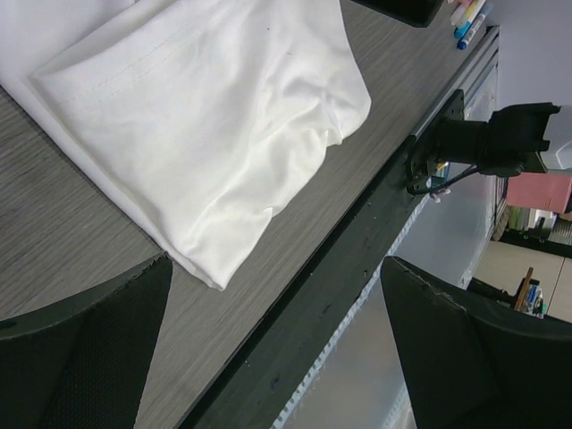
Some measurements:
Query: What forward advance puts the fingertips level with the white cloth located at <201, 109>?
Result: 100 mm.
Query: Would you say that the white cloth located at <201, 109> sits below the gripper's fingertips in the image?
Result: No.
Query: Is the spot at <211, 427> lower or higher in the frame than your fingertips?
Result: Lower.
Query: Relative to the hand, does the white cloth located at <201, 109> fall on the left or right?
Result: Left.
